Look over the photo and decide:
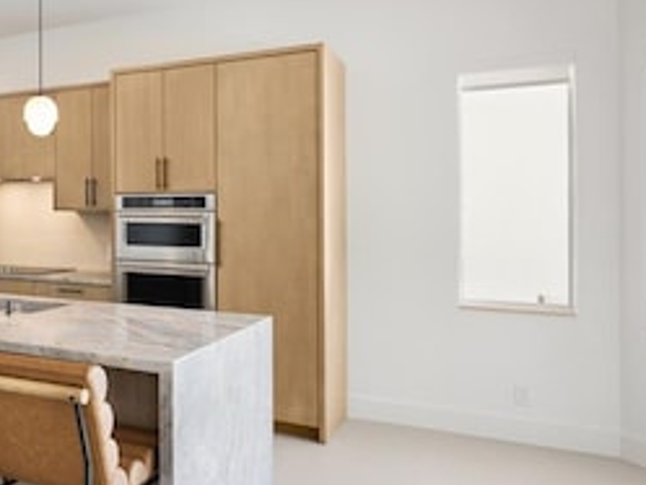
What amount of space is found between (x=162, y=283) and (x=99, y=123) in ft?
4.62

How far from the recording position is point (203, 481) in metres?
2.31

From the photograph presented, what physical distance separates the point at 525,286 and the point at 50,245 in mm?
3547

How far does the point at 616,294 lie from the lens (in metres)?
4.47

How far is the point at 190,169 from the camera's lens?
435cm

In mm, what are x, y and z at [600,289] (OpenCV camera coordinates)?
(1455, 247, 4488)

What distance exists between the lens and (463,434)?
4653 millimetres

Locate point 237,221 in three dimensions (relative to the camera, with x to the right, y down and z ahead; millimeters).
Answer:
(-567, -134, 4300)

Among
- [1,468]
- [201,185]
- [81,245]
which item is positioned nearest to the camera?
[1,468]

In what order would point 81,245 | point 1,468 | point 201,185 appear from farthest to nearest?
point 81,245
point 201,185
point 1,468

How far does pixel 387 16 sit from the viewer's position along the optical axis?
4.65 meters

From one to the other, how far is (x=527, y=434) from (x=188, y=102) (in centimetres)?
285

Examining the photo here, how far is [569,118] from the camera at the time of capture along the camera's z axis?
4564mm

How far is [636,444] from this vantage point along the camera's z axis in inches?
173

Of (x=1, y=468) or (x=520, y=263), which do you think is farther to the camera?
(x=520, y=263)

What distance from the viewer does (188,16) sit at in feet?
16.4

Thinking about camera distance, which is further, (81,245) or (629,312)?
(81,245)

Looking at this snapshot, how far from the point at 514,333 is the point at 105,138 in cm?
301

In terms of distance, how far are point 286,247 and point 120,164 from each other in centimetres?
128

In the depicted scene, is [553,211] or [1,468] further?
[553,211]

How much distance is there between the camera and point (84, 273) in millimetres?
5220

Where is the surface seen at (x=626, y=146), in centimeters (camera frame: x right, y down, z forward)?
(156, -55, 439)

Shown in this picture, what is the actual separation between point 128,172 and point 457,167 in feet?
6.85
